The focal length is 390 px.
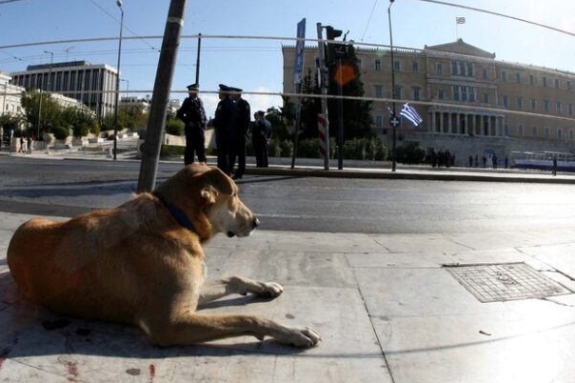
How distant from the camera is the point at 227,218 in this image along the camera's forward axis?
8.49 ft

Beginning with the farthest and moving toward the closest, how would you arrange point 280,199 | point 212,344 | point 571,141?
point 571,141
point 280,199
point 212,344

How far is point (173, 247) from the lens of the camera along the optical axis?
214cm

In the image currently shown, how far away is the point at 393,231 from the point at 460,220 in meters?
1.69

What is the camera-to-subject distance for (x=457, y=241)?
4661mm

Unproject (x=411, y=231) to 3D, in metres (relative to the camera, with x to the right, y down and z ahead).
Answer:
(1.76, 0.57, 5.53)

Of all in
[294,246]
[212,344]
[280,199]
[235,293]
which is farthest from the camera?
[280,199]

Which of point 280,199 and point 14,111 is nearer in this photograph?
point 280,199

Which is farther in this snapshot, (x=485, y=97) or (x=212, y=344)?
(x=485, y=97)

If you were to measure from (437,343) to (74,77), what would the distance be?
13.3m

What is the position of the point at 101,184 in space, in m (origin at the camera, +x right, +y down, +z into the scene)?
(-4.28, -0.16, 8.87)

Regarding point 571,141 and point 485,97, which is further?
point 485,97

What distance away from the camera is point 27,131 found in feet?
199

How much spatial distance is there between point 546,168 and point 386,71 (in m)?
39.7

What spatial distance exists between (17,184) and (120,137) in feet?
203

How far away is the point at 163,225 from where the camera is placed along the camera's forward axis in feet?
7.29

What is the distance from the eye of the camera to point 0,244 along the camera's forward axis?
3.60m

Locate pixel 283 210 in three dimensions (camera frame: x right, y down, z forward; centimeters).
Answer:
(-8, 32, 677)

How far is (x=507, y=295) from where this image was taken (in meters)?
2.89

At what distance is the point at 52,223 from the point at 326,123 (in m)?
15.4

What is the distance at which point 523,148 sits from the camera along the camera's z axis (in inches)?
3053

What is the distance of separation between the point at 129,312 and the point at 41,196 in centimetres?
592

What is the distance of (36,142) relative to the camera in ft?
150
